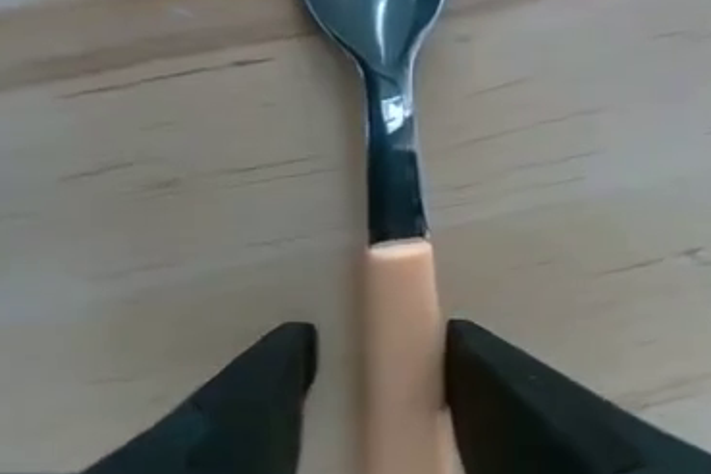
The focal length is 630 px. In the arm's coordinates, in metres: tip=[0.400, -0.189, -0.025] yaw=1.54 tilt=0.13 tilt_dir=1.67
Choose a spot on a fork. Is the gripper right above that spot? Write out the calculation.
Fork: at (390, 278)
Spot straight below the gripper: (379, 350)
Offset right in the image ≈ -0.003 m
Offset up in the image ≈ 0.020 m
Image right, in the arm's axes = (cos(yaw), sin(yaw)) = (cos(1.54), sin(1.54)) = (0.031, 1.000)
Image up, in the arm's axes = (-sin(yaw), cos(yaw)) = (-1.000, 0.031)
Move = offset right * image right + offset up * image up = -0.003 * (0.031, 1.000) + 0.020 * (-1.000, 0.031) = (-0.020, -0.002) m
Target = tip + move = (0.400, -0.189) + (-0.020, -0.002) = (0.380, -0.191) m
Length of the move = sqrt((-0.020)^2 + (-0.002)^2) = 0.02010 m
Lined up (within 0.02 m)? 0.02010 >= 0.02, so no
